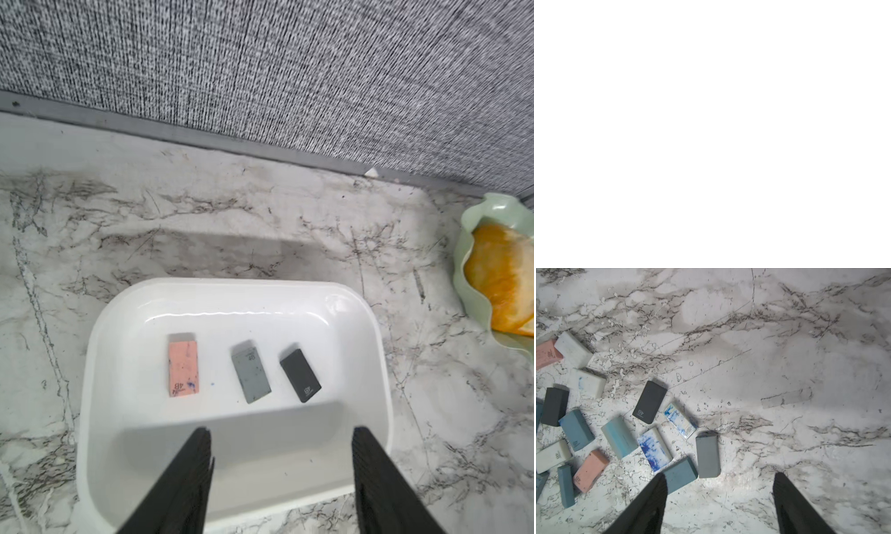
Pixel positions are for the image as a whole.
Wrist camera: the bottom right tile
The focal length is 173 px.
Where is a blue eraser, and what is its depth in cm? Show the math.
Position in the image: (681, 474)
Edges: (672, 464), (684, 485)
Apparent span = √((684 - 672)² + (485 - 464)²) = 24 px
Real span ≈ 2.7 cm
Distance = focal length · real span / apparent span = 173 · 2.7 / 24 = 19.5 cm
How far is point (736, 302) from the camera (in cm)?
21.4
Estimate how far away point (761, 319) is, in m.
0.211
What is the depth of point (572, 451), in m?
0.231
